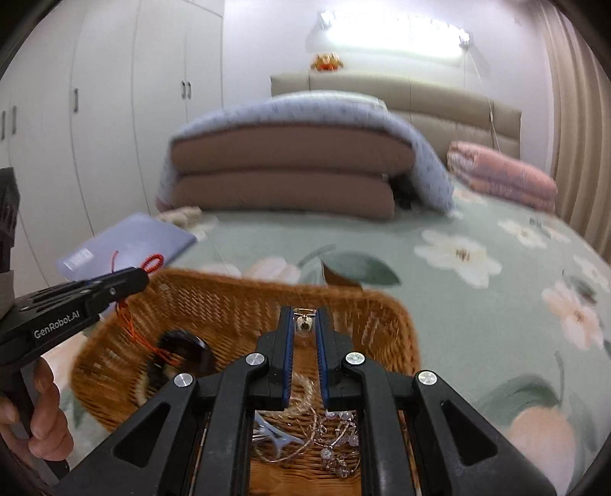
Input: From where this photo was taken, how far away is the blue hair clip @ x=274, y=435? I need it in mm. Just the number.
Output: 130
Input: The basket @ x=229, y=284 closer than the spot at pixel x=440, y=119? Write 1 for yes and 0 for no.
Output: 1
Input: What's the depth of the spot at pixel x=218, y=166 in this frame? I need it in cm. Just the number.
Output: 54.3
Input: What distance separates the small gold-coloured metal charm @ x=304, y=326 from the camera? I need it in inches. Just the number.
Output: 4.7
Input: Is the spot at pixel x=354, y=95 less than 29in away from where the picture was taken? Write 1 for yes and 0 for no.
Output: 0
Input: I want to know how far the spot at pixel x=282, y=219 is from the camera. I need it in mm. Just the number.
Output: 539
